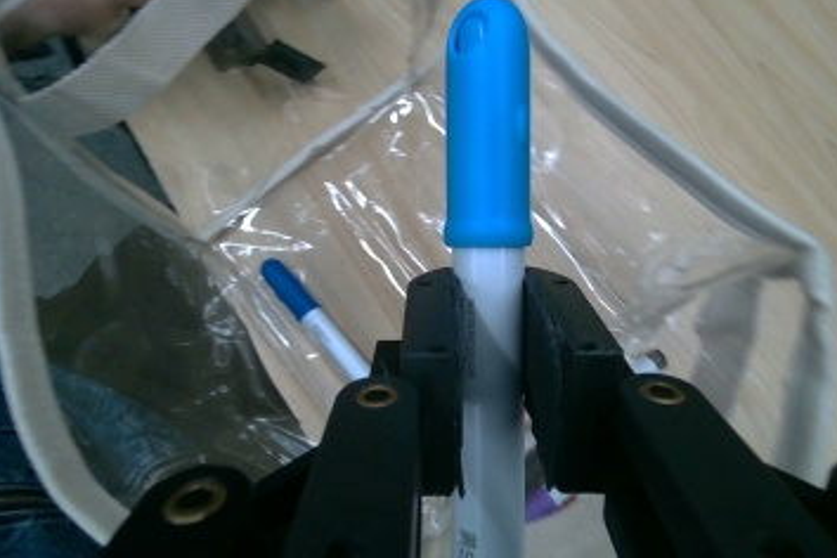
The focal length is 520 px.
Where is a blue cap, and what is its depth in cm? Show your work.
Pixel: (488, 100)
Edges: (448, 121), (528, 121)
Size in pixels = 528 - 448 = 80 px
Real size ≈ 1.7 cm
Distance = focal length × real size / size in pixels = 520 × 1.7 / 80 = 11.1 cm
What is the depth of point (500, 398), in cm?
10.5
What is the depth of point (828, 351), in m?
0.13
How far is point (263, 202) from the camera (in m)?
0.35
